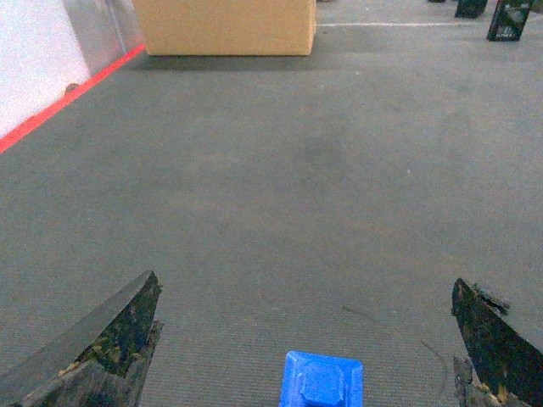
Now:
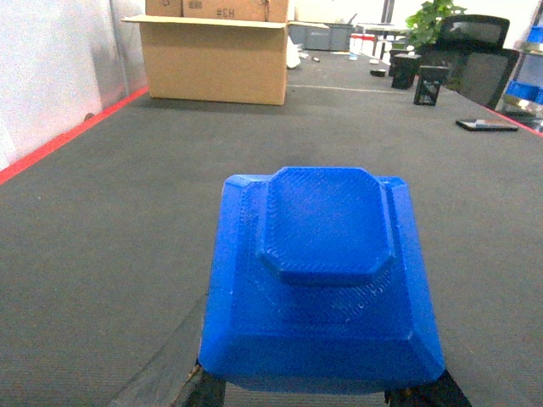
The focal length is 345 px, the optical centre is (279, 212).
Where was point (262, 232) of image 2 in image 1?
moved
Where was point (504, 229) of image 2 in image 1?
out of view
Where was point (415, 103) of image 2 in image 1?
[489, 38]
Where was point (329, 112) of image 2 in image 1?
[370, 61]
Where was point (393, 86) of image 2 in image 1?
[457, 14]
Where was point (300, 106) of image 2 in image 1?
[333, 55]
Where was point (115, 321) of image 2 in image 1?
out of view
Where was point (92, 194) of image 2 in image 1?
[36, 217]
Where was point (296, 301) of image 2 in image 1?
out of view
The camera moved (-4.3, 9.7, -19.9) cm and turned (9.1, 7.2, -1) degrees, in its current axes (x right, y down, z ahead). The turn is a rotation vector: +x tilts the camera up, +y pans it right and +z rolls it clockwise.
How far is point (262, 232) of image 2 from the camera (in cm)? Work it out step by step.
In image 1: it moved, so can't triangulate
Depth ~ 6.4 cm
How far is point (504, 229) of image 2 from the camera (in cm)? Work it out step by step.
In image 1: out of view, so can't triangulate
Depth ~ 54.9 cm
